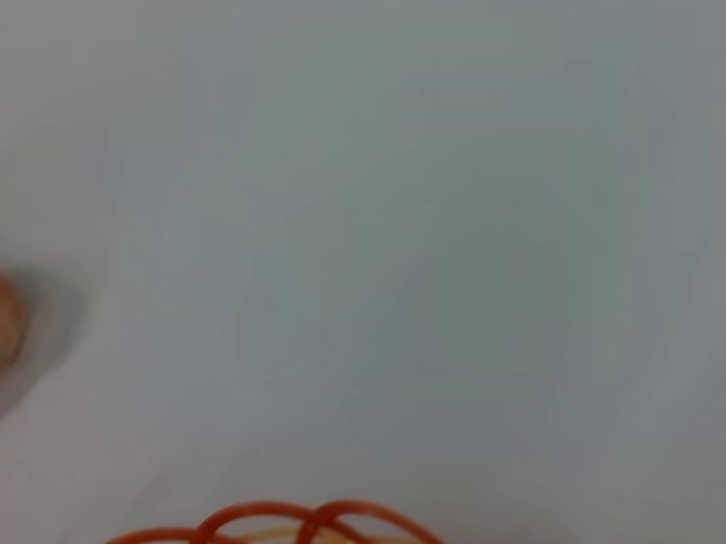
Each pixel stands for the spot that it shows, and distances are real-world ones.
Going straight from the spot at (151, 247) to the spot at (117, 31) covers 14.0 centimeters.
Of the spot at (639, 517) and the spot at (407, 326), the one in front from the camera's view is the spot at (639, 517).
The spot at (151, 247) lies at roughly 38.8 centimeters from the camera.
The depth at the spot at (217, 165) is 40.2 centimeters.
In this image, the depth of the spot at (26, 124) is roughly 46.0 centimeters.
